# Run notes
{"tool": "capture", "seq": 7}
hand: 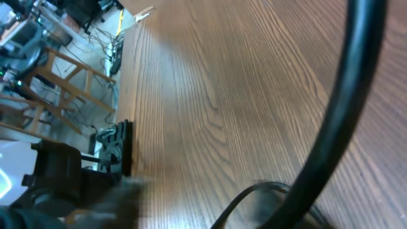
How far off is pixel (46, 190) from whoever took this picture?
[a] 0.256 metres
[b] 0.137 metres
a
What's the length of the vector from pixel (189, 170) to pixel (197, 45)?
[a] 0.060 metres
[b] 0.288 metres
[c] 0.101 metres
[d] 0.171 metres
b
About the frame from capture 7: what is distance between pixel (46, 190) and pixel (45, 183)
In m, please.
0.009 metres.
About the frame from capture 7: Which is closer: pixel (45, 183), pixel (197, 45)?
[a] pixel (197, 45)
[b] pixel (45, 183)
b
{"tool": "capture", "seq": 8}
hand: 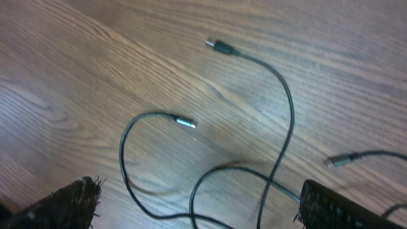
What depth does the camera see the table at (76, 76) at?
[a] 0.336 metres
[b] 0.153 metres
a
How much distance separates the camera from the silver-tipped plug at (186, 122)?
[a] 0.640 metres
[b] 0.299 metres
b
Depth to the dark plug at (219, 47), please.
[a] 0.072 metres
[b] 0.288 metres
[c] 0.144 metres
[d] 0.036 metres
b
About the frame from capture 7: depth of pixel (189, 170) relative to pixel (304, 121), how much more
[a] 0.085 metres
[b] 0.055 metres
b
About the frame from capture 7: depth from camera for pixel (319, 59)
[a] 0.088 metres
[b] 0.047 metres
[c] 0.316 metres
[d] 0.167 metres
c
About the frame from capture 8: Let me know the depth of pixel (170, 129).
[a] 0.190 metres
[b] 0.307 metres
b
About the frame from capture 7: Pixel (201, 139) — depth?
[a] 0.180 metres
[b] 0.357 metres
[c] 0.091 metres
b
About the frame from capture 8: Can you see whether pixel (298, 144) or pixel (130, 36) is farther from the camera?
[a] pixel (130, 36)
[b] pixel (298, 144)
a
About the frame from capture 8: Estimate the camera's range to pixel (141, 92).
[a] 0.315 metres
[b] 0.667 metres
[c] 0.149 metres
a
